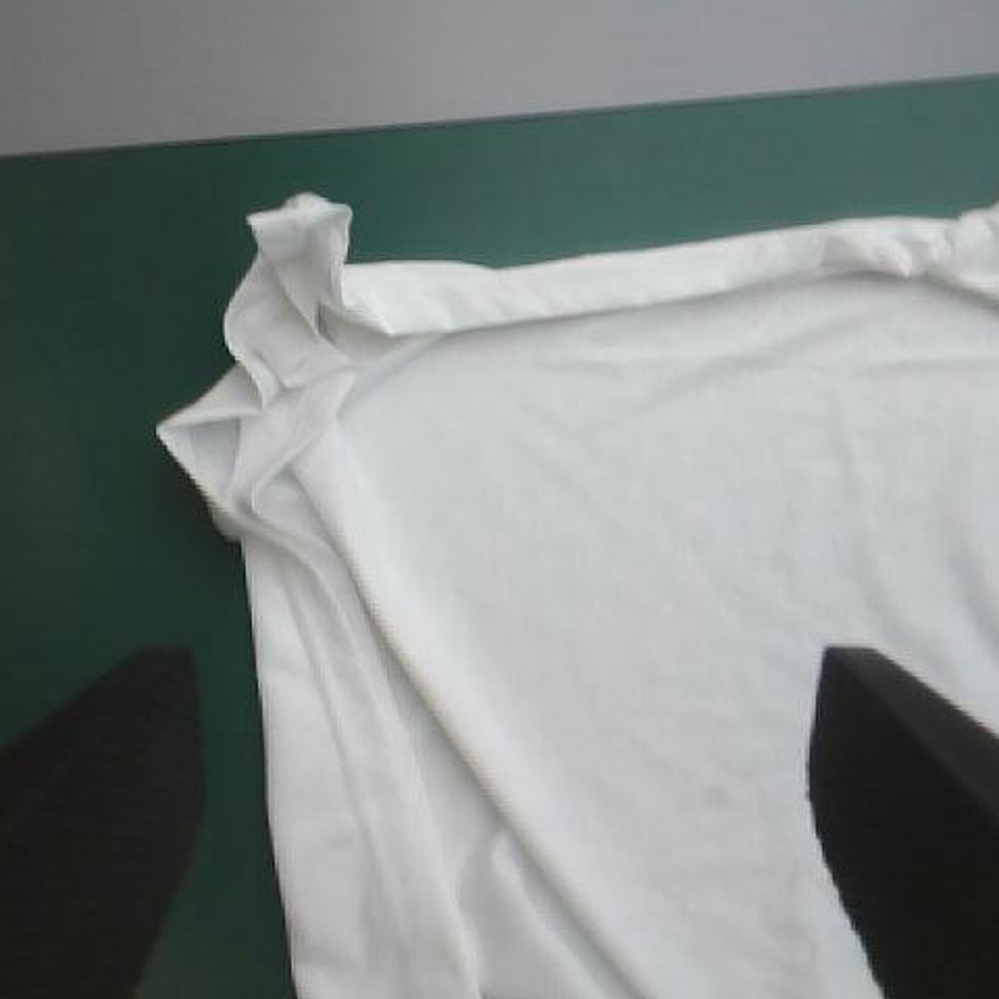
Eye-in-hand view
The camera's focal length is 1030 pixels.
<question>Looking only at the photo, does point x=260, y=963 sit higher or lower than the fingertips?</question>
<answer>Lower.</answer>
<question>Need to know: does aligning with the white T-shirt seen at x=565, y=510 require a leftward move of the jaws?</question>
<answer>Nope.</answer>
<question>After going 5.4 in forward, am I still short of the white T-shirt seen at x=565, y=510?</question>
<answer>Yep.</answer>
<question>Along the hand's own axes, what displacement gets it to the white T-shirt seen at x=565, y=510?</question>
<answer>Right: 1.2 in, down: 4.8 in, forward: 12.9 in.</answer>
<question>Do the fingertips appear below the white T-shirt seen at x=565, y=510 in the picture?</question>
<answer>Yep.</answer>
